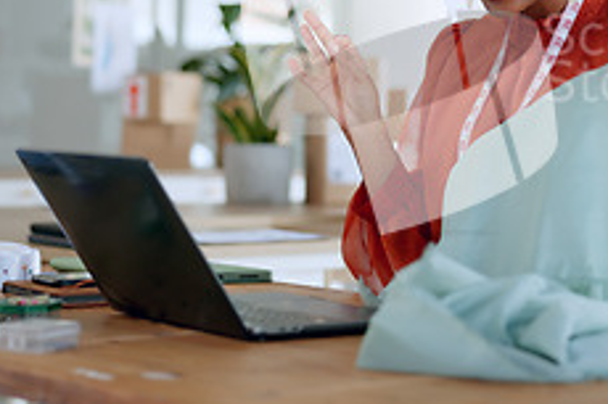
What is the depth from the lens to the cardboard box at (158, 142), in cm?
448.0
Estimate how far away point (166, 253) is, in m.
1.49
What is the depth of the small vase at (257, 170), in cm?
376.4
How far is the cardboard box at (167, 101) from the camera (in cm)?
441.4
